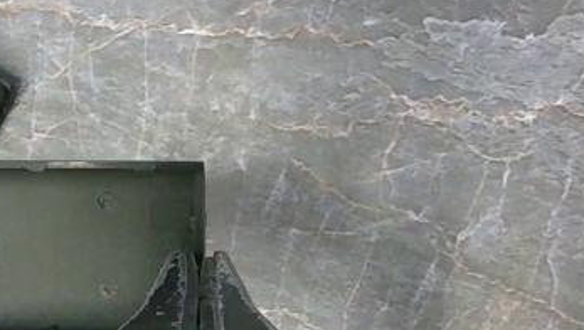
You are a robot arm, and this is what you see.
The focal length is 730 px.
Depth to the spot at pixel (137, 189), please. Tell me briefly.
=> It's roughly 146 mm from the lens.
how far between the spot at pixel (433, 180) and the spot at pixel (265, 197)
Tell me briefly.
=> My estimate is 46 mm.
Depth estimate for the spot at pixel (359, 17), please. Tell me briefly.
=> 203 mm or so.
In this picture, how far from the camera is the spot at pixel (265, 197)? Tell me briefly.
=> Close to 208 mm.
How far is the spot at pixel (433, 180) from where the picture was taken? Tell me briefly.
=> 200 mm or so.
